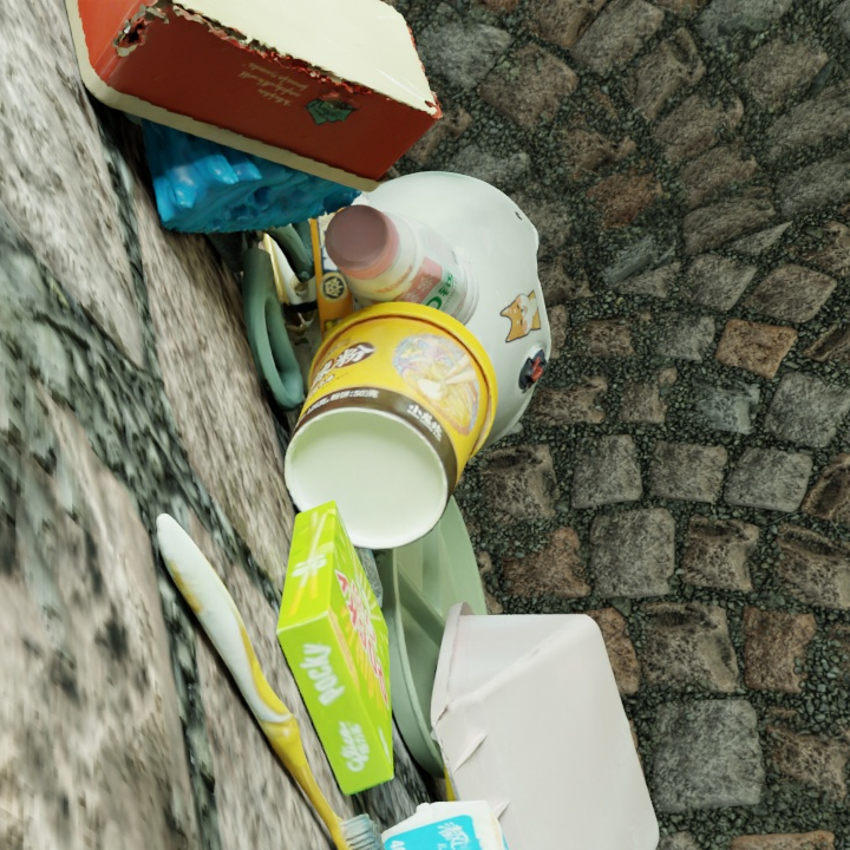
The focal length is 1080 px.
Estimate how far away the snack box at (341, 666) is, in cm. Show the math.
Endpoints: (295, 526), (393, 776)
Actual size ≈ 13.2 cm
Size in pixels = √((393 − 295)² + (776 − 526)²) = 269 px
Depth = focal length × actual size / size in pixels = 1080 × 13.2 / 269 = 53.0 cm
